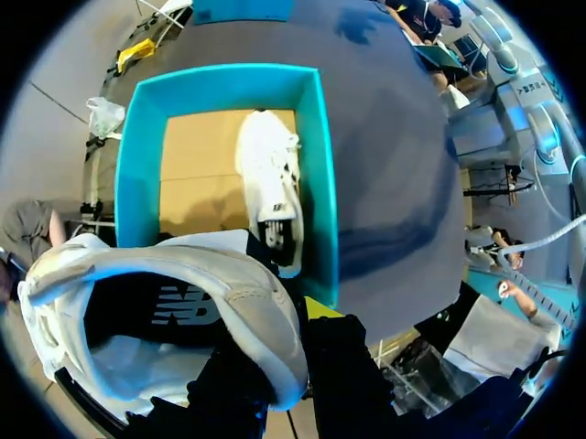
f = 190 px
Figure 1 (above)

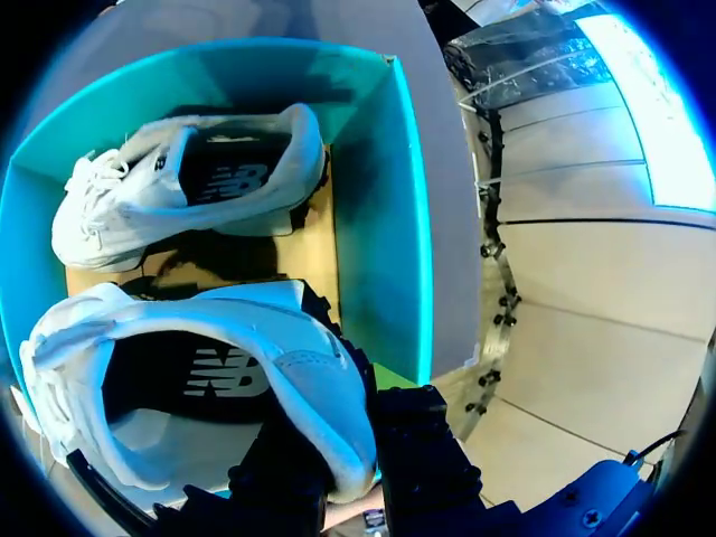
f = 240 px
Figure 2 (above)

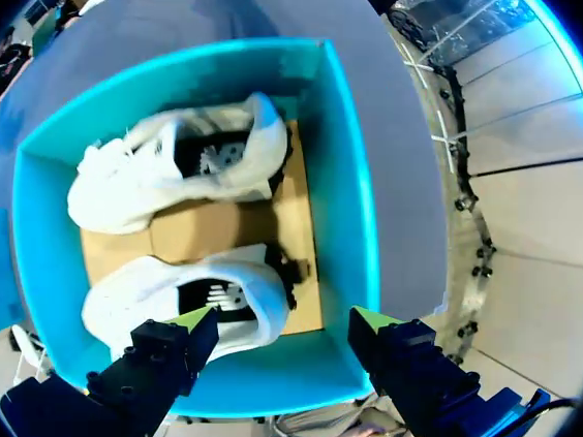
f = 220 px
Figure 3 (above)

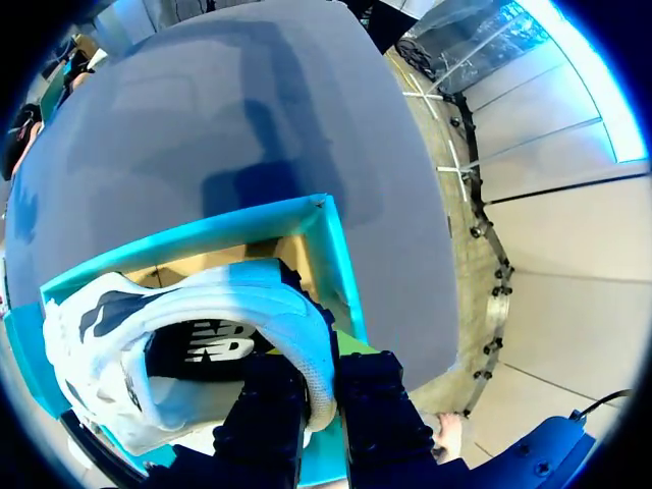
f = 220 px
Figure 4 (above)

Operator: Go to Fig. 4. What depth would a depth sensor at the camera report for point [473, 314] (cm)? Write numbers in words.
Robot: one hundred thirty centimetres
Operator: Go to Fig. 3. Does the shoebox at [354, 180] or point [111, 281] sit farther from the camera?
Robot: point [111, 281]
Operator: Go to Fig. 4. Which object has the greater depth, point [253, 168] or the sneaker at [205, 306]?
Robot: point [253, 168]
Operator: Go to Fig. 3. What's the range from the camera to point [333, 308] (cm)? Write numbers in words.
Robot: twenty-two centimetres
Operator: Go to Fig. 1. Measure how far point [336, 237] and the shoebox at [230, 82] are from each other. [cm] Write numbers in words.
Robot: thirty centimetres
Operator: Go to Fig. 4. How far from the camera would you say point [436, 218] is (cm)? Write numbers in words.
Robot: thirty-two centimetres
